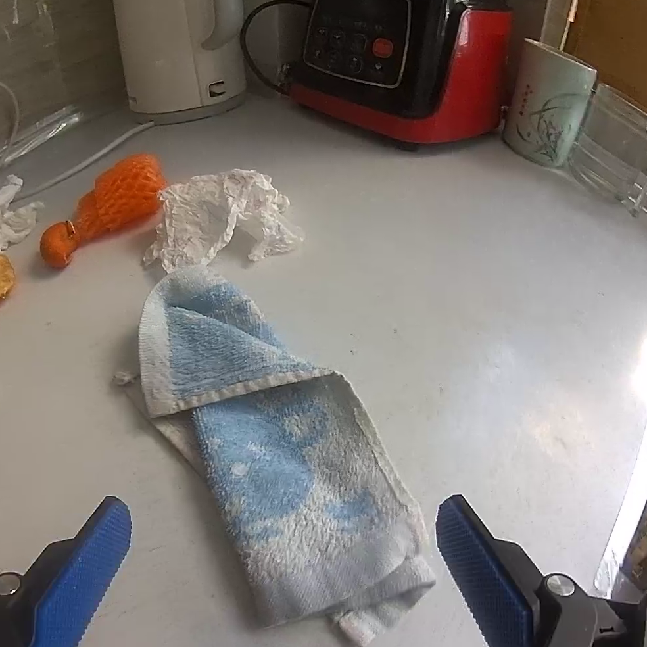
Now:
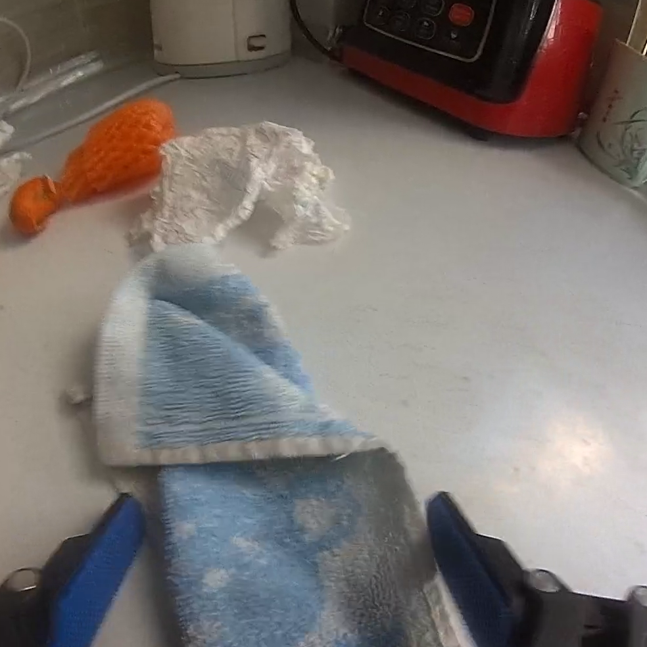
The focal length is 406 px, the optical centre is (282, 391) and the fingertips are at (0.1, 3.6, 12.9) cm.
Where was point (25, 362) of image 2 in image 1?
[78, 361]
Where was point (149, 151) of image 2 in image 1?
[149, 197]
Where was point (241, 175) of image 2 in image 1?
[223, 210]
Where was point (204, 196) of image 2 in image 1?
[197, 228]
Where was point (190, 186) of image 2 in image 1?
[186, 222]
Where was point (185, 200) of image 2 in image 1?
[183, 232]
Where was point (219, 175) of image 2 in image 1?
[206, 212]
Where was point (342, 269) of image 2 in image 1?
[302, 270]
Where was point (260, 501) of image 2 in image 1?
[261, 422]
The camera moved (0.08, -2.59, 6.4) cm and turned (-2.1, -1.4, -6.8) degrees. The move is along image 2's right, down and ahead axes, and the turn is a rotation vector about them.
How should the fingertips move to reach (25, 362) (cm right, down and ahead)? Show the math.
Same point in image 1: (78, 361)
Lens distortion: too large to triangulate
Depth by eye ≈ 14.5 cm
Right of the camera ≈ -10.8 cm
Down from the camera ≈ -1.2 cm
Offset = (right, down, depth) - fingertips = (-10.8, -1.2, 14.5) - (0.1, 3.6, 12.9) = (-10.9, -4.8, 1.6) cm
Between the fingers? no
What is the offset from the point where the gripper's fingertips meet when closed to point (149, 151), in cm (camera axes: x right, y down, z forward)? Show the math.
Same point in image 1: (149, 197)
Lens distortion: too large to triangulate
Depth by eye ≈ 18.0 cm
Right of the camera ≈ -7.1 cm
Down from the camera ≈ -12.8 cm
Offset = (right, down, depth) - fingertips = (-7.1, -12.8, 18.0) - (0.1, 3.6, 12.9) = (-7.2, -16.4, 5.1) cm
Between the fingers? no
